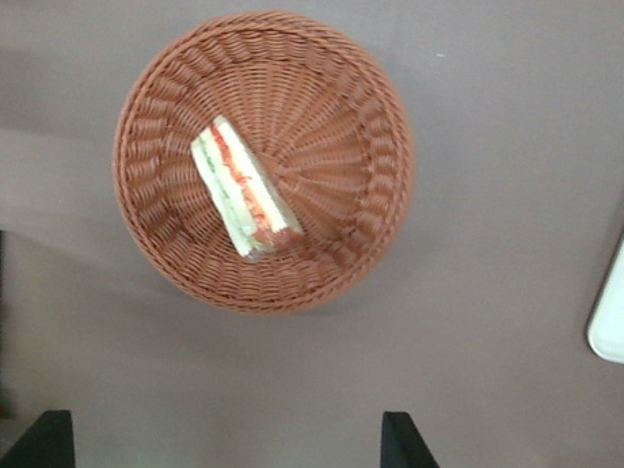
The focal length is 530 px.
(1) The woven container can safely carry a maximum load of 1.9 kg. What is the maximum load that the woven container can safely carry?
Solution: 1.9 kg
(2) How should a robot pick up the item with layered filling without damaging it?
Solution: Grip it gently by its sides so the soft layers aren't squashed.
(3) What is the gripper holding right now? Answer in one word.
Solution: Nothing
(4) Is the sandwich seen at 239,189 or point 619,464 the nearer one?
Solution: the sandwich seen at 239,189
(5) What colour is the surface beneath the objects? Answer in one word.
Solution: Grey
(6) the depth at point 398,342 in inches?
Solution: 24.3 inches
(7) distance camera the round reddish-brown basket seen at 343,143
In inches, please.
Solution: 21.7 inches
